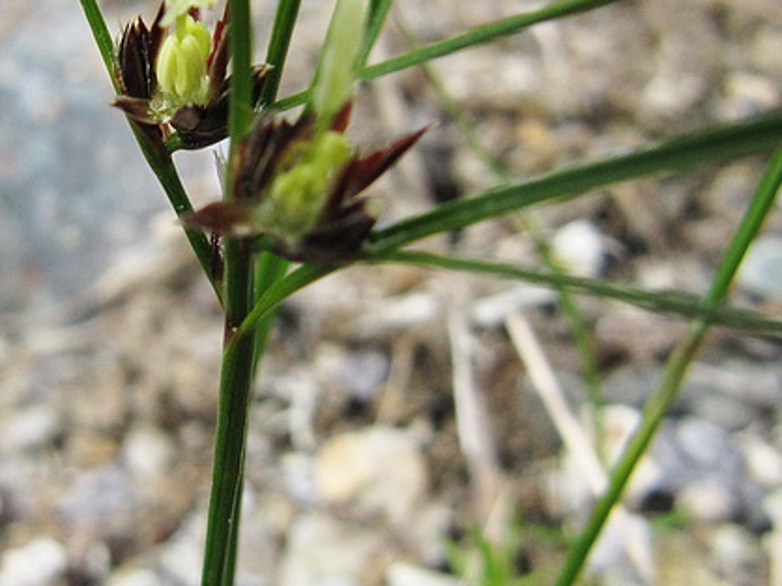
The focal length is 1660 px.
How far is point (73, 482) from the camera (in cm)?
17.2
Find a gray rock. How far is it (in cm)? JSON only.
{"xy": [2, 79], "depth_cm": 20.5}
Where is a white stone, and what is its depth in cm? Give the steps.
Location: (373, 472)
Edges: (315, 463), (425, 480)
Size in the image = sqrt((425 - 315)^2 + (480 - 463)^2) = 111 px
True size ≈ 1.1 cm
Distance = focal length * true size / size in the image = 1660 * 1.1 / 111 = 16.5 cm
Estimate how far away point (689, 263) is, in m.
0.172
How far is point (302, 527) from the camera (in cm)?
16.2
